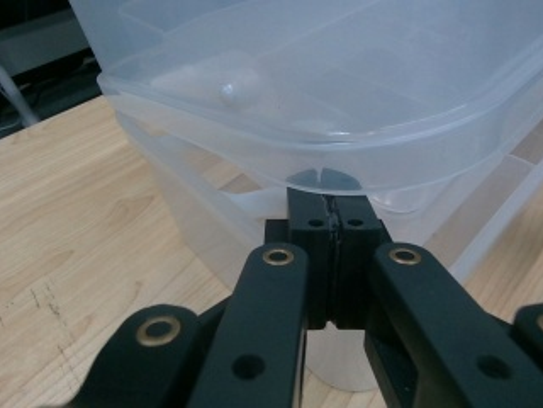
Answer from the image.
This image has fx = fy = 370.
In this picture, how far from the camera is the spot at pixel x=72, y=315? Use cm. 22.7
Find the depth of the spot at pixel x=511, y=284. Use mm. 210
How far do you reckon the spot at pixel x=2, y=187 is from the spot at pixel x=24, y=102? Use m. 1.323
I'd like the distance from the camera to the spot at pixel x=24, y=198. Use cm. 30.5
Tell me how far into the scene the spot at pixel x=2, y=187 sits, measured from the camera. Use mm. 315
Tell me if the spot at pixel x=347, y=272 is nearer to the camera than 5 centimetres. no
